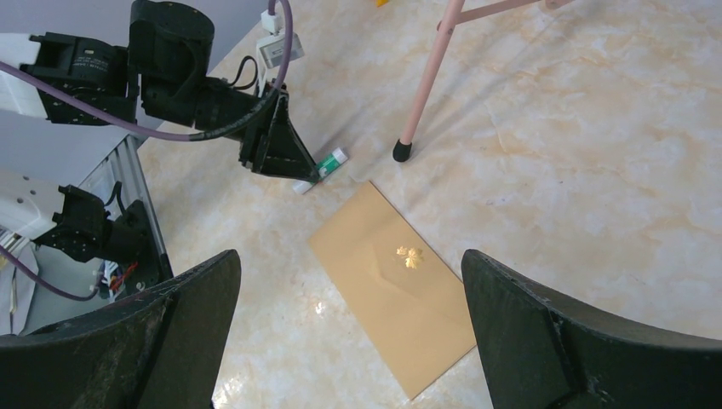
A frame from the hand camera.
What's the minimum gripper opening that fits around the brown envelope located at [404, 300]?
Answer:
109 mm.
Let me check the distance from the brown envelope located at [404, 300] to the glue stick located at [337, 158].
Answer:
199 mm.
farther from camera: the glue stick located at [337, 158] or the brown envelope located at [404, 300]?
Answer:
The glue stick.
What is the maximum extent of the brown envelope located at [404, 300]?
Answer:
217 mm.
